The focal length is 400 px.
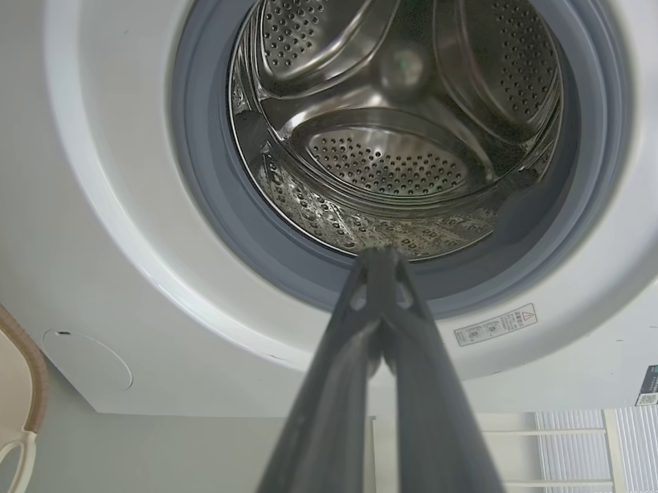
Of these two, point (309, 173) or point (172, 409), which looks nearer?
point (172, 409)

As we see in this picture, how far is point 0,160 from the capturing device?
1.186 feet

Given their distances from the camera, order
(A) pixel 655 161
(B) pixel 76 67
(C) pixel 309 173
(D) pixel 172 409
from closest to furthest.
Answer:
1. (A) pixel 655 161
2. (B) pixel 76 67
3. (D) pixel 172 409
4. (C) pixel 309 173

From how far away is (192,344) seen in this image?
0.449 metres

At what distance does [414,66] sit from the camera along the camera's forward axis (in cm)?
60.2

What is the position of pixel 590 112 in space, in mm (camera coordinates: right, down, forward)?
(180, -93, 249)

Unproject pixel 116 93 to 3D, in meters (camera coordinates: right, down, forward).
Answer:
(-0.161, -0.117, 0.324)

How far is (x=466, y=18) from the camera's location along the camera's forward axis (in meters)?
0.543

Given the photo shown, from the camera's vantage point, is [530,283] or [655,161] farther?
[530,283]

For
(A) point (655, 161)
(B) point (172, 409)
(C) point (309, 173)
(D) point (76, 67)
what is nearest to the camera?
(A) point (655, 161)

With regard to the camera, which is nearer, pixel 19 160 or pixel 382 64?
pixel 19 160

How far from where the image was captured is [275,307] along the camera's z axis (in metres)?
0.421

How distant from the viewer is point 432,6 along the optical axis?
54.6 centimetres

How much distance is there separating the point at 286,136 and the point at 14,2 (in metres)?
0.461

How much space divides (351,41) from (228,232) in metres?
0.398

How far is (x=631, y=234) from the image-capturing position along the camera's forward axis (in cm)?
28.9

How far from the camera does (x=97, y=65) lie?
12.34 inches

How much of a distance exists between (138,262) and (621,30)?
0.426m

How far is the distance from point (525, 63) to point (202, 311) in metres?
0.546

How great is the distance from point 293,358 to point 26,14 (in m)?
0.358

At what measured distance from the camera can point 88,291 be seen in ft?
1.417

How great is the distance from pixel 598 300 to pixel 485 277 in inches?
4.00

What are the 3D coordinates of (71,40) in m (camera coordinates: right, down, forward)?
(-0.182, -0.147, 0.301)
